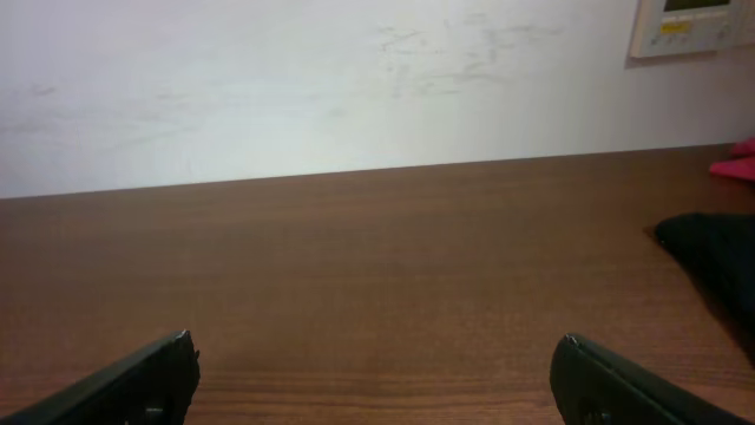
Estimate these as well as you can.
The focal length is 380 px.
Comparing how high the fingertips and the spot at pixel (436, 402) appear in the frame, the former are higher.
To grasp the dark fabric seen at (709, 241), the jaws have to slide right.
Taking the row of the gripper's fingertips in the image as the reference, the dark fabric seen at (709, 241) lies above it.
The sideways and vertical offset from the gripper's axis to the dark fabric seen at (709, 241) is 30.9 centimeters right and 10.0 centimeters down.
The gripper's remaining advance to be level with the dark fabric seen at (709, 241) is 23.8 centimeters.
